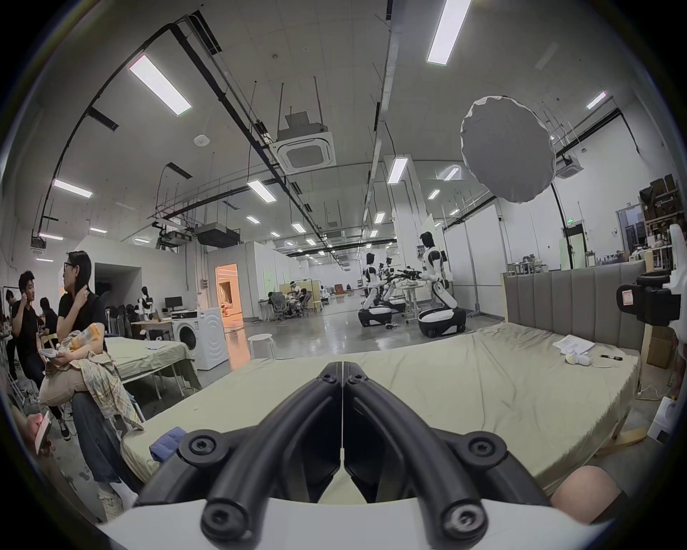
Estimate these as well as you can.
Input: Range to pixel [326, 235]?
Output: Approx. 365.3 in
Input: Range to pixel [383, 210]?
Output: Approx. 318.0 in
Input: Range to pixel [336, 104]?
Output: Approx. 153.5 in
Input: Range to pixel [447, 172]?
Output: Approx. 284.0 in
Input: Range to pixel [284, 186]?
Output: Approx. 188.9 in
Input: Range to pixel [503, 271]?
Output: Approx. 95.8 in
